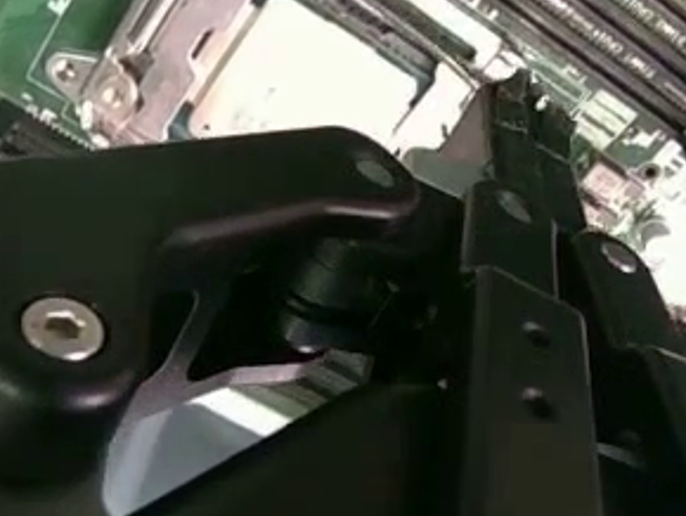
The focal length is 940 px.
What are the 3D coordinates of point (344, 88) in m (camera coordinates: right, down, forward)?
(0.000, -0.038, 0.208)

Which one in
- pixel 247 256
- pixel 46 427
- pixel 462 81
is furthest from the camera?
pixel 462 81

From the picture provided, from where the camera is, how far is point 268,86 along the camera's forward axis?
0.686 ft

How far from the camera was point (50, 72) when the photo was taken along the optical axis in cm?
22.1

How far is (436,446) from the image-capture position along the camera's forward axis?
0.083 m

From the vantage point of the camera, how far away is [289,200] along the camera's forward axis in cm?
10.2

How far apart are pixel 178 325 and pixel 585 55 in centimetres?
13.5

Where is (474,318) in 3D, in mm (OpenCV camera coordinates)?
(13, 6, 91)

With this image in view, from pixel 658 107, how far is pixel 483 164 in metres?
0.088

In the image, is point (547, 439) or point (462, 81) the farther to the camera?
point (462, 81)

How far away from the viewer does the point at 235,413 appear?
275 mm

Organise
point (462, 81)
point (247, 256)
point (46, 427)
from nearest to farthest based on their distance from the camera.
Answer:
point (46, 427) → point (247, 256) → point (462, 81)

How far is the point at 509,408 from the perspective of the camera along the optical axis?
8.1 centimetres

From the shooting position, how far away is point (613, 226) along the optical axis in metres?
0.230

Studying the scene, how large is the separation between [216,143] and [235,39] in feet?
0.351

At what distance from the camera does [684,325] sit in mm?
245

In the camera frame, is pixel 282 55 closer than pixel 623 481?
No

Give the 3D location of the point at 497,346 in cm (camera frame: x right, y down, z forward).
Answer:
(1.5, 0.8, 8.8)

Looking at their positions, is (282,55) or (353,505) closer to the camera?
(353,505)

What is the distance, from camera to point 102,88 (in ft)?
0.710

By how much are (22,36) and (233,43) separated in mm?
50

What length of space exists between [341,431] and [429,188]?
47 millimetres

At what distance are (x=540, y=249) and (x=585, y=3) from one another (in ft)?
0.332
